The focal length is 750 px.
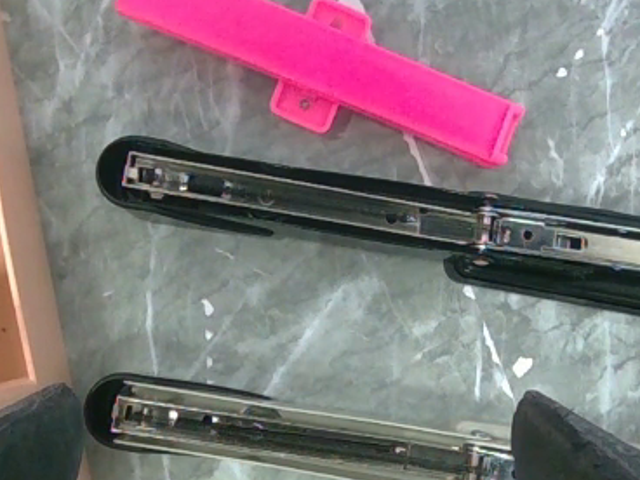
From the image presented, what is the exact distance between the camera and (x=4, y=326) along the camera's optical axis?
0.909ft

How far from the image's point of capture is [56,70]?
30.5 cm

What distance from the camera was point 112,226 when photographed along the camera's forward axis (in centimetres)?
29.9

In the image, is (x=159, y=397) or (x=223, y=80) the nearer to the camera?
(x=159, y=397)

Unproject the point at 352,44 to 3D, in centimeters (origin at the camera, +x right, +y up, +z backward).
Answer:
(1.2, 7.3, -29.2)

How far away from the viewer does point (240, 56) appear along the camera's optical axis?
28.9 centimetres

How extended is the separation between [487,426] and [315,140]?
13.3 cm

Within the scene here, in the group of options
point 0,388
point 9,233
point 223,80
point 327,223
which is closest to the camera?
point 0,388

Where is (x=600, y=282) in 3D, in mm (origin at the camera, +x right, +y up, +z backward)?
(110, -17, -293)

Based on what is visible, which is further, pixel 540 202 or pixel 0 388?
pixel 540 202

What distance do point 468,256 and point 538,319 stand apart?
0.148ft

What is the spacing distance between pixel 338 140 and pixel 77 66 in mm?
107

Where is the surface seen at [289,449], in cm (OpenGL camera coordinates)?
(-1.1, -7.6, -26.7)

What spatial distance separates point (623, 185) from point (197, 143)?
0.573 feet

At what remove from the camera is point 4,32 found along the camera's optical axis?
30.5 cm

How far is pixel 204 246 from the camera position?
0.300m

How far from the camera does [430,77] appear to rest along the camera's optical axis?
29.5 cm

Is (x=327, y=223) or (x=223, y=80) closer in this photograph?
(x=327, y=223)

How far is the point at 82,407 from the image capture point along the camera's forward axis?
0.875ft

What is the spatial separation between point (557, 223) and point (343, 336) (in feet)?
0.303

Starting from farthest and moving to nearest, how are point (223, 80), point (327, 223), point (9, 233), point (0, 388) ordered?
point (223, 80) → point (327, 223) → point (9, 233) → point (0, 388)

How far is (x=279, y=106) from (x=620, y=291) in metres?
0.153

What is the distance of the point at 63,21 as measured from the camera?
0.307 metres
